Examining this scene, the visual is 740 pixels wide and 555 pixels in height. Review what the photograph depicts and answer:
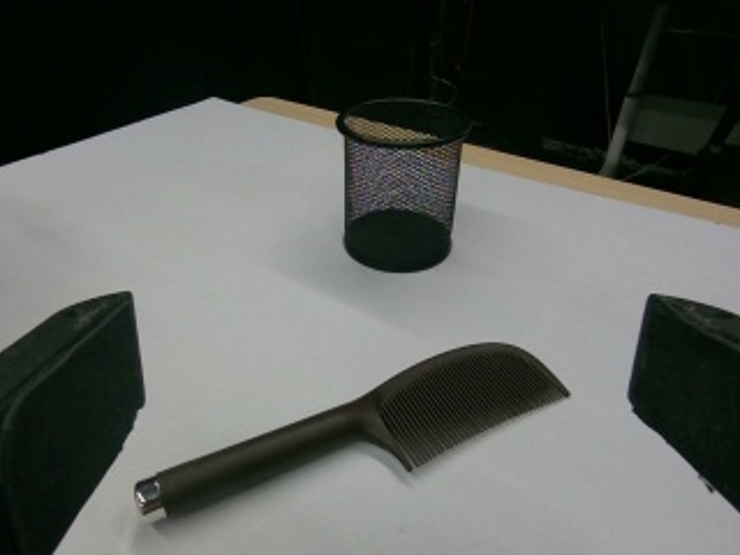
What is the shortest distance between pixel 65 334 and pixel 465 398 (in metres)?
0.224

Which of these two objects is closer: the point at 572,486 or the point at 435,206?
the point at 572,486

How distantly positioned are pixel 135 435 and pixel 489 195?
1.142ft

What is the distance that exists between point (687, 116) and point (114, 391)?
1.752m

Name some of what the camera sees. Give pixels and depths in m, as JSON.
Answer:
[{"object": "comb", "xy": [368, 422], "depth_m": 0.242}, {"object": "cup", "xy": [401, 183], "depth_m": 0.322}]

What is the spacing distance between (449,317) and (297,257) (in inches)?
4.86

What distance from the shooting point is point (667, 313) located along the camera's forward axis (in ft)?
0.268

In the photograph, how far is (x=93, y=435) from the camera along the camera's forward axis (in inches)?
2.55

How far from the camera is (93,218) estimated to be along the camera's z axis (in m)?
0.417

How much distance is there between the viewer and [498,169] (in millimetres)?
549

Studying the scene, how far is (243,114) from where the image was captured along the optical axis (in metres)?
0.629

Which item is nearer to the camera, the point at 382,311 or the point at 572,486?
the point at 572,486

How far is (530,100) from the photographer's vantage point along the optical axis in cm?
175.8

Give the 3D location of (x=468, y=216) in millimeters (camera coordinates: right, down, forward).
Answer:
(82, -52, 430)

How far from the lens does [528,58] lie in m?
1.722

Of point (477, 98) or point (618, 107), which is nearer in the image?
point (618, 107)

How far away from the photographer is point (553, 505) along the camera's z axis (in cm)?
22.5

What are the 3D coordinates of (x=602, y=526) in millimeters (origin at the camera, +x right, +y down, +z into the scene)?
(98, 106, 218)
